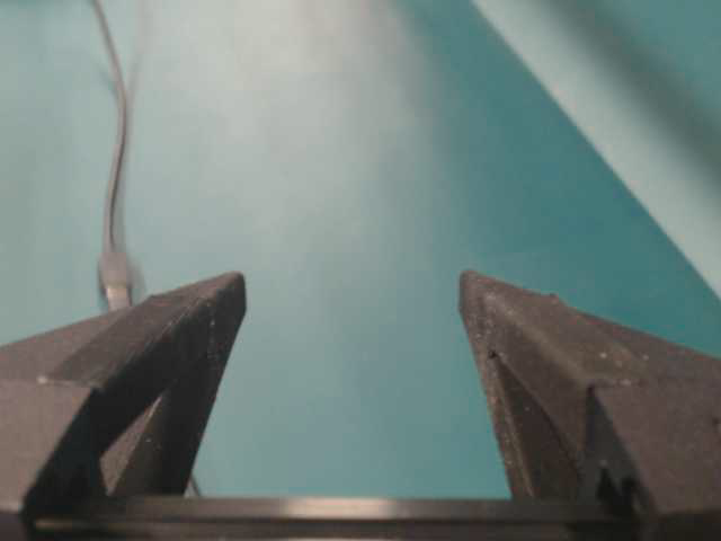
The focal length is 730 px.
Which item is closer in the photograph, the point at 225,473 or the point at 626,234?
the point at 225,473

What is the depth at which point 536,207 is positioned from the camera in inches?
20.24

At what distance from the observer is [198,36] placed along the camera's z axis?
0.62 metres

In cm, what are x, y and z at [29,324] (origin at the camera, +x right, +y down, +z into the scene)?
(-18.3, 2.4, 41.3)

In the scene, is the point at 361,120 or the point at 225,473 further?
the point at 361,120

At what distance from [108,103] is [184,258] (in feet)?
0.57

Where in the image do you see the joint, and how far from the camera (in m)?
(114, 278), 0.433 m

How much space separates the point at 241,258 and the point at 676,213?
0.940 feet

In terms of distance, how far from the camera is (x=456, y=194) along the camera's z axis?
51.9 cm

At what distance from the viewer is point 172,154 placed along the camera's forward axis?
521 mm

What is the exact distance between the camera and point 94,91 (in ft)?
1.84

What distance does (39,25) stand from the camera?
0.61m

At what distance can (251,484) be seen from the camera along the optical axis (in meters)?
0.36

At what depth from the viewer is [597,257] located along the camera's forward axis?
48.5cm

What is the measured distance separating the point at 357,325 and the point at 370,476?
0.321 ft

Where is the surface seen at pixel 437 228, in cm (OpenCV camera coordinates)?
(5.5, -3.6, 49.6)

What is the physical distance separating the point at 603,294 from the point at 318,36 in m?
0.33
